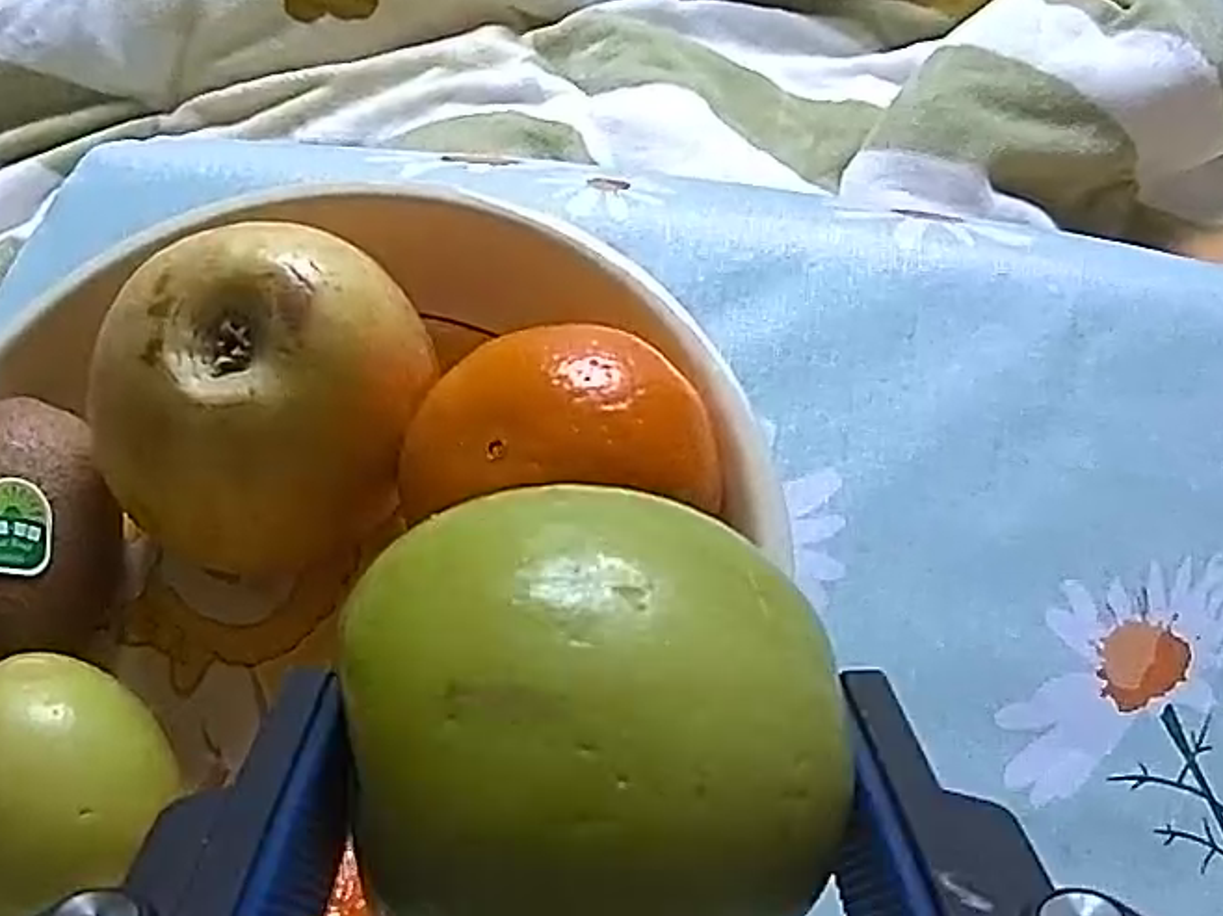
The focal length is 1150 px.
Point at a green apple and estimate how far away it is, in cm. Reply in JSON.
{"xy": [599, 742], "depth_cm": 8.7}
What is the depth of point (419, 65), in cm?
60.6
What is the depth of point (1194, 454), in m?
0.24
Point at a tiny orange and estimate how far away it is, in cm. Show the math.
Location: (538, 407)
Edges: (409, 425), (709, 418)
Size in the image = sqrt((709 - 409)^2 + (425 - 418)^2) = 300 px
True size ≈ 5.4 cm
Distance = focal length * true size / size in the image = 1150 * 5.4 / 300 = 20.7 cm
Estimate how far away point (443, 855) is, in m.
0.09
